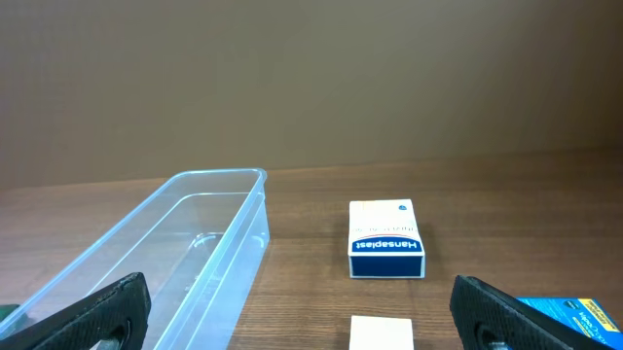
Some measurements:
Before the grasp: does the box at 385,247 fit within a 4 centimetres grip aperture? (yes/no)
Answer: no
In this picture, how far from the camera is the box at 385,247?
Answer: Around 13.3 inches.
